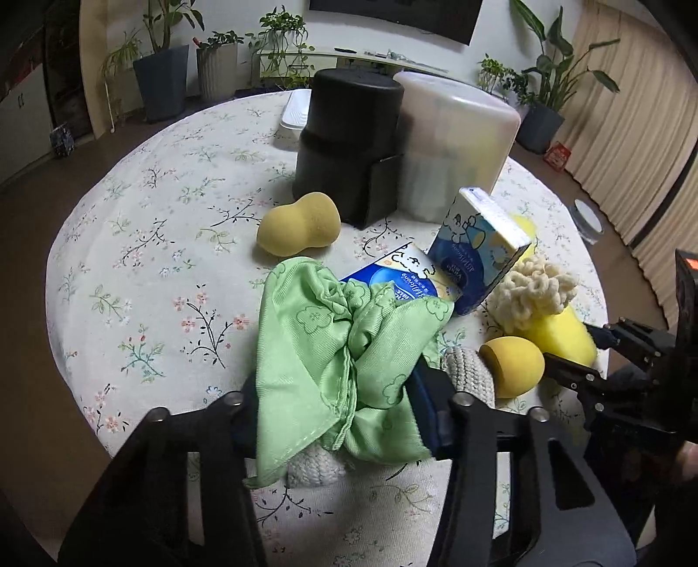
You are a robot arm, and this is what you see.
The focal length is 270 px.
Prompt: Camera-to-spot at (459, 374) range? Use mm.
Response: The spot at (459, 374) appears at a camera distance of 132 mm.

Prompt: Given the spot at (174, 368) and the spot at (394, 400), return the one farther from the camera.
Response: For the spot at (174, 368) versus the spot at (394, 400), the deeper object is the spot at (174, 368).

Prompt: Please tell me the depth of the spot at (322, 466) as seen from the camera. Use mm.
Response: The range from the camera to the spot at (322, 466) is 97 mm.

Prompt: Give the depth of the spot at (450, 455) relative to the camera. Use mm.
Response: The picture puts the spot at (450, 455) at a depth of 63 mm.

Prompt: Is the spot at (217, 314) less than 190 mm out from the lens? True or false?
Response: True

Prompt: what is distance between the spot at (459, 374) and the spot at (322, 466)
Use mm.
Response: From the spot at (459, 374) to the spot at (322, 466) it is 86 mm.

